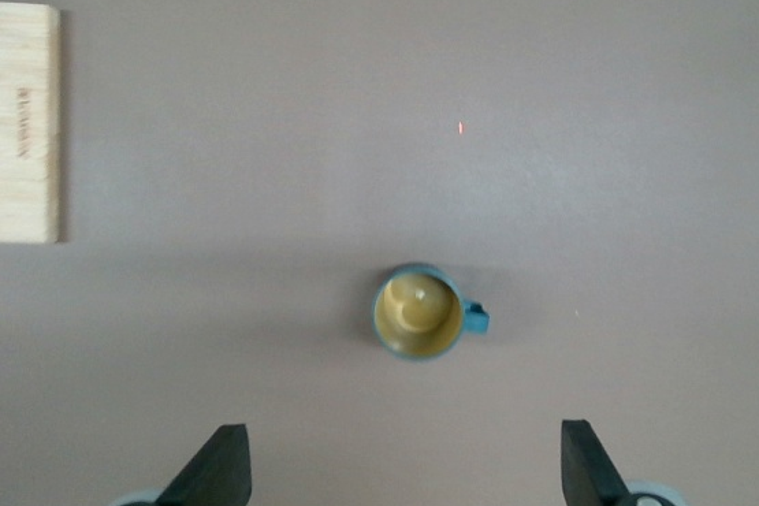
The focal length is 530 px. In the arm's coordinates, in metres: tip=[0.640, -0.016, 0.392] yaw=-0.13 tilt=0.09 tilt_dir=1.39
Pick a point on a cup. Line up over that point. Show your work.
Cup: at (420, 312)
Where the gripper would land: (425, 285)
Gap right in the image ≈ -0.005 m
Gap up in the image ≈ -0.028 m
Image right, in the arm's axes = (cos(yaw), sin(yaw)) = (cos(-0.13), sin(-0.13)) = (0.992, -0.130)
Image up, in the arm's axes = (-sin(yaw), cos(yaw)) = (0.130, 0.992)
Move = gap right × image right + gap up × image up = -0.005 × (0.992, -0.130) + (-0.028) × (0.130, 0.992) = (-0.009, -0.027) m
Target = tip + move = (0.640, -0.016) + (-0.009, -0.027) = (0.631, -0.043) m
Length of the move = √((-0.009)² + (-0.027)²) = 0.028 m
Lined up before moving (within 0.02 m)? 0.028 ≥ 0.02, so no
